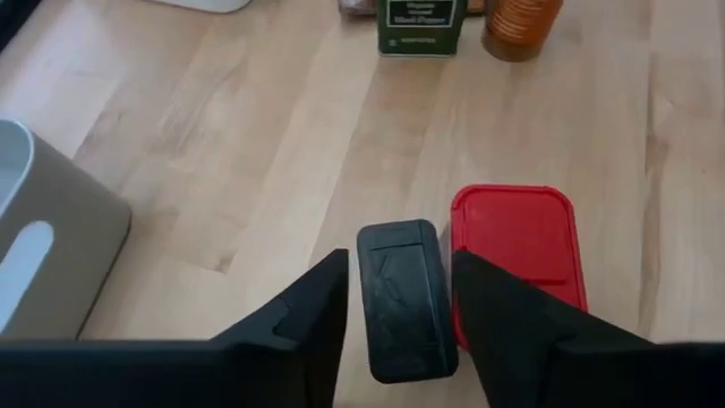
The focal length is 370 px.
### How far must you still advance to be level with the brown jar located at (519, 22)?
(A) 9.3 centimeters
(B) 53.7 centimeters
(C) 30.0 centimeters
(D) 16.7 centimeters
D

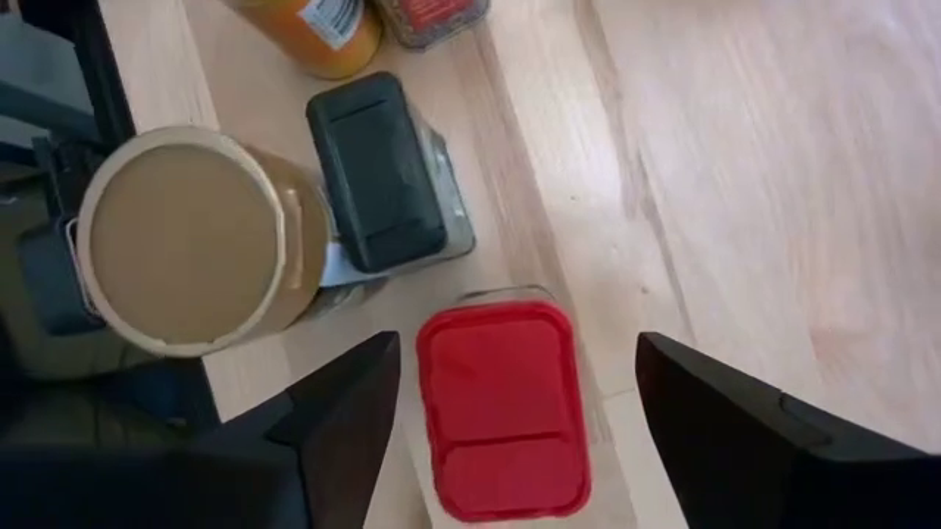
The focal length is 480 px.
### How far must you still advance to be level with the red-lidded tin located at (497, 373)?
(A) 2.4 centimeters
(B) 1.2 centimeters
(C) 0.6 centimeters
A

